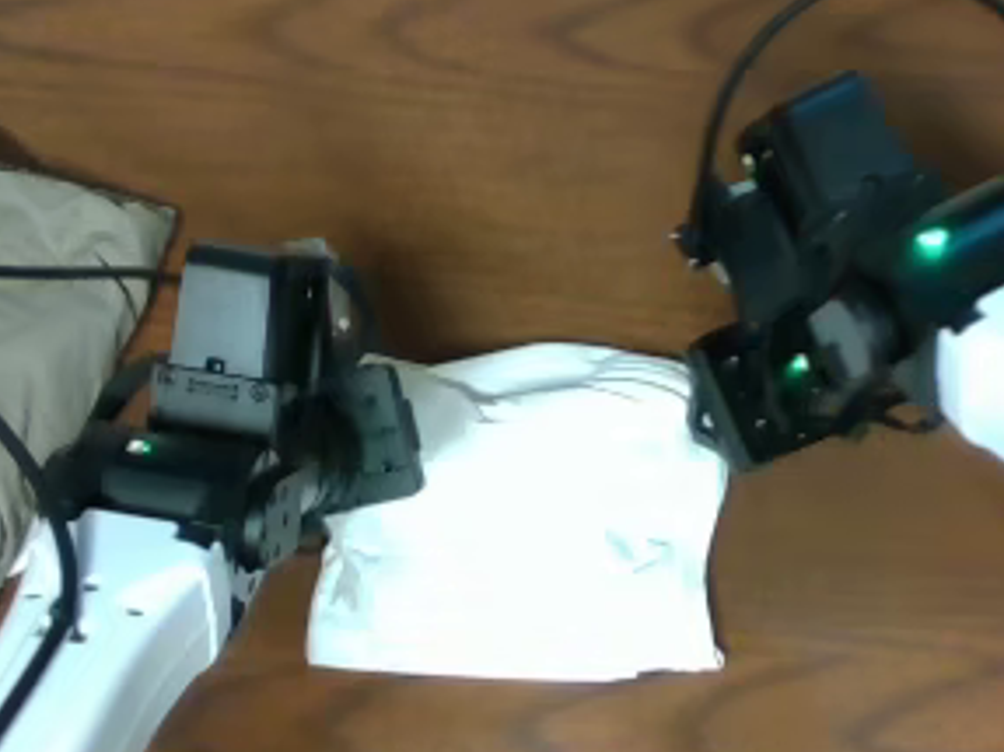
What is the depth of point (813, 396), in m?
0.719
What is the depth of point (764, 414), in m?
0.739
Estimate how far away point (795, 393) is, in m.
0.726
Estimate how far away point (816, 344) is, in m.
0.694
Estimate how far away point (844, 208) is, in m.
0.635
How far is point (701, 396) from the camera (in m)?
0.810
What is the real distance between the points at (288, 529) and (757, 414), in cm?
23.0
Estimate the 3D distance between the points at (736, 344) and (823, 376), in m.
0.056
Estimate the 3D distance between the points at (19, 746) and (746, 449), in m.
0.361
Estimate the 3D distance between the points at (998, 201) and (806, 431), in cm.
18.3
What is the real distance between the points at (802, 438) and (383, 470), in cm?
19.7
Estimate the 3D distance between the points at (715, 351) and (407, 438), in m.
0.149
